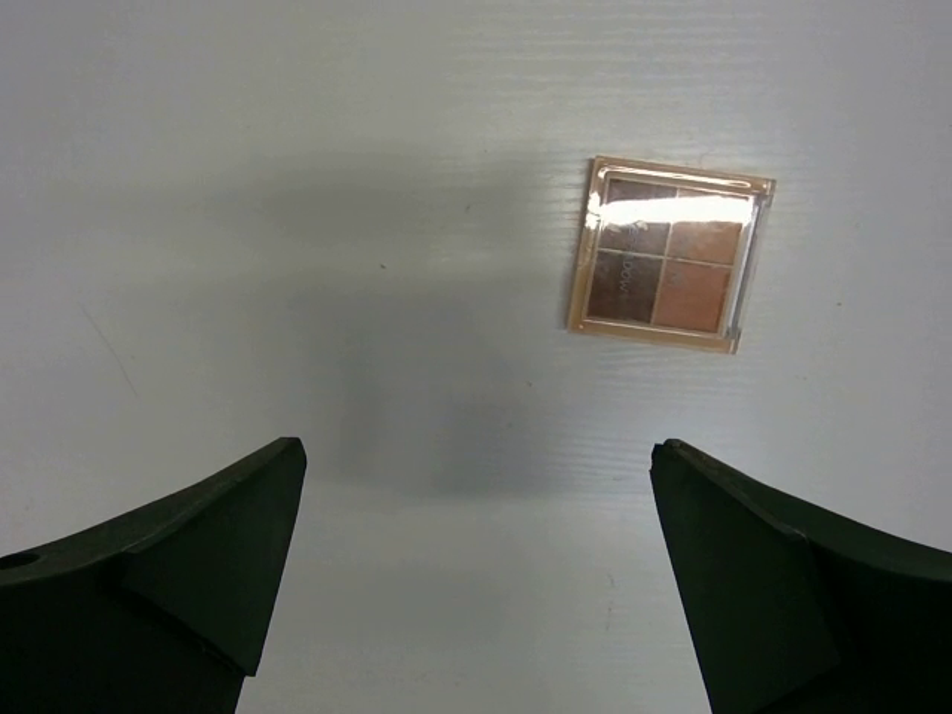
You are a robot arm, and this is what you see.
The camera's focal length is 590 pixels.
[INFO] the eyeshadow palette lateral position vs fingertips: 7.4 centimetres to the right
